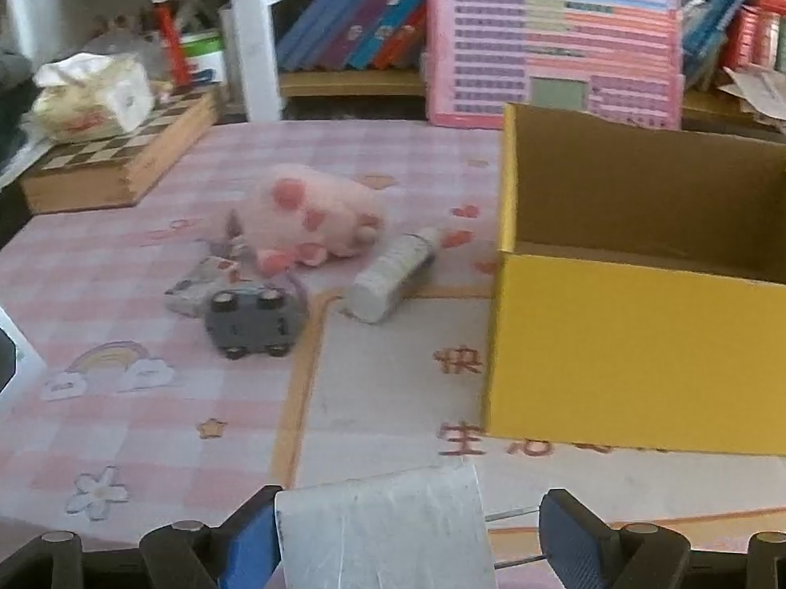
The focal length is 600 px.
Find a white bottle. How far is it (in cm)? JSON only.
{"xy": [393, 277], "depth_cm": 39.5}
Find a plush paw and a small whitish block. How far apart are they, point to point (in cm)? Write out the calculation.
Plush paw: at (313, 215), depth ≈ 41.5 cm
Small whitish block: at (389, 561), depth ≈ 12.0 cm
Offset across the image ≈ 15.9 cm
Depth offset = 41.5 - 12.0 = 29.5 cm
Total distance = sqrt(offset across the image^2 + depth offset^2) = sqrt(15.9^2 + 29.5^2) = 33.5 cm
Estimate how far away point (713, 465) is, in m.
0.31
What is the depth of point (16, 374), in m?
0.13
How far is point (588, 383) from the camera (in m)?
0.29
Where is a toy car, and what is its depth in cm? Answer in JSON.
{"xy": [253, 321], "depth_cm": 36.3}
